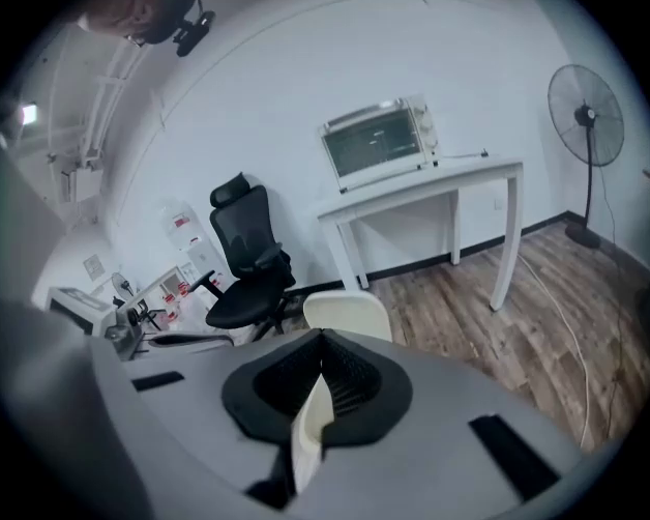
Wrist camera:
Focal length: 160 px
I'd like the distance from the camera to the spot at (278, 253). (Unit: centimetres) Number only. 79.9
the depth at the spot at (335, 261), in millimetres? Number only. 572
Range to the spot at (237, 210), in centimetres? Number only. 99.9
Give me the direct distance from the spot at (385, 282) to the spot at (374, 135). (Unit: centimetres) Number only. 101.5
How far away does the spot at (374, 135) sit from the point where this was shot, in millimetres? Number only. 437
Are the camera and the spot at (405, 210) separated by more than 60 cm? yes
